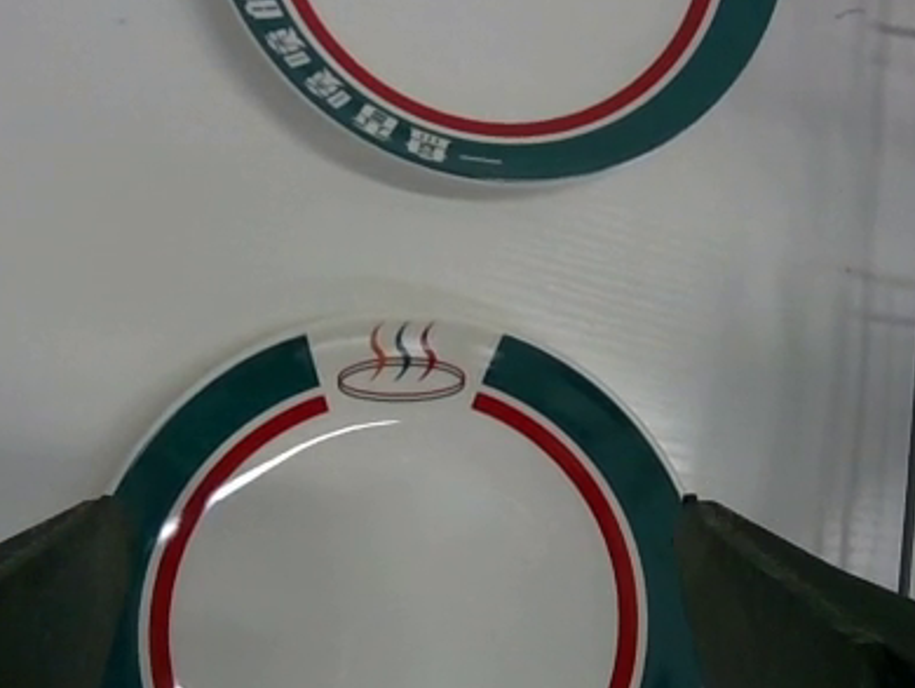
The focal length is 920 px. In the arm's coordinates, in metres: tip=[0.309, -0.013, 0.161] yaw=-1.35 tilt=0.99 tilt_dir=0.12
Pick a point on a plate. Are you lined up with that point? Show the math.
Plate: pixel (510, 12)
Going straight down, the gripper lands at: (344, 517)
Gap right in the image ≈ 0.055 m
Gap up in the image ≈ 0.170 m
Image right, in the arm's axes = (cos(yaw), sin(yaw)) = (cos(-1.35), sin(-1.35)) = (0.219, -0.976)
Image up, in the arm's axes = (-sin(yaw), cos(yaw)) = (0.976, 0.219)
Move = gap right * image right + gap up * image up = 0.055 * (0.219, -0.976) + 0.170 * (0.976, 0.219) = (0.178, -0.016) m
Target = tip + move = (0.309, -0.013) + (0.178, -0.016) = (0.487, -0.029) m
Length of the move = sqrt(0.178^2 + (-0.016)^2) = 0.179 m
Lined up (within 0.02 m)? 0.179 >= 0.02, so no
